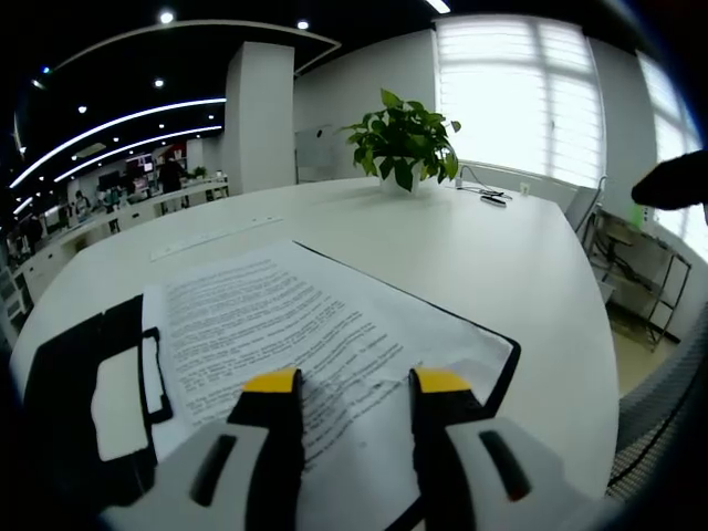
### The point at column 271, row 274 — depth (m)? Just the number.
0.228

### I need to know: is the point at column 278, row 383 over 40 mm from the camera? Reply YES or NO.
YES

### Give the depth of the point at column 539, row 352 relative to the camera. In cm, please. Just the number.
12.9

